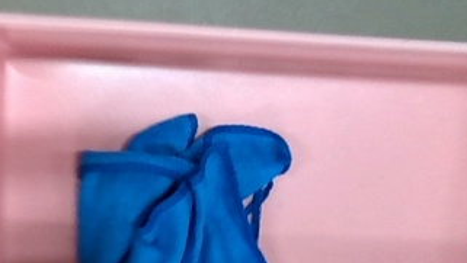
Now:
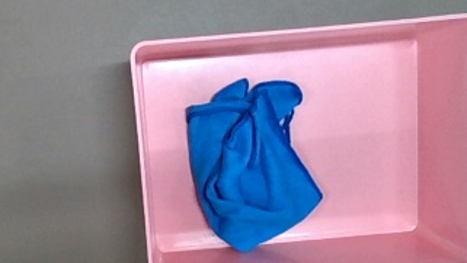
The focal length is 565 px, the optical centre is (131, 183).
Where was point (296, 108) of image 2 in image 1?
[276, 179]
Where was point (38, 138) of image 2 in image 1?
out of view
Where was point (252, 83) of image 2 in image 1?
[204, 124]
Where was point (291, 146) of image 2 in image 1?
[259, 244]
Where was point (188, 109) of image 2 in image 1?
[81, 156]
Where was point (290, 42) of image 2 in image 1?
[283, 60]
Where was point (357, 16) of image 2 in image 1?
[406, 30]
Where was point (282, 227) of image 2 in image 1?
out of view
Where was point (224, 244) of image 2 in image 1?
out of view
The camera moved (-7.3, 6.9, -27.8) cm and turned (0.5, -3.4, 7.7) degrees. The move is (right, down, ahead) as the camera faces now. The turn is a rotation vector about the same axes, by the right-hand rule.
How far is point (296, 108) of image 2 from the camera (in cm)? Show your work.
Same point in image 1: (276, 179)
Lens distortion: small
Corrected for the turn = (276, 179) rotated by (-0.5, 3.4, -7.7) degrees = (311, 162)
Disparity in y = 162 - 108 = 54 px
Pixels from centre = 162 - 183 = -21 px
Depth = (focal length × move down - pixels from centre × move ahead) / disparity = (565 × 6.9 - (-21) × (-27.8)) / 54 = (3898.5 - 583.8) / 54 = 3314.7 / 54 = 61.4 cm
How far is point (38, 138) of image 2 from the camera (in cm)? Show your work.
Same point in image 1: out of view, so can't triangulate
Depth by eye ≈ 62.7 cm
